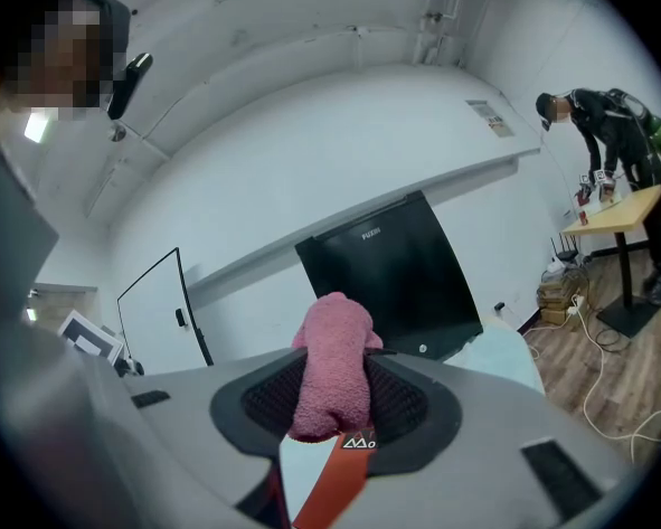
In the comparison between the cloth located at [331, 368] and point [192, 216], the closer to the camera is the cloth located at [331, 368].
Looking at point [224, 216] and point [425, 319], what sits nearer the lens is point [425, 319].
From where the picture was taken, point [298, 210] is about 1019 mm away.
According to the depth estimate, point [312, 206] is 1013 mm from the camera.
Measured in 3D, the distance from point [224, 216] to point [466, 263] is 1759 mm.
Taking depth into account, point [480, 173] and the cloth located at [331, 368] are 1787 mm apart.
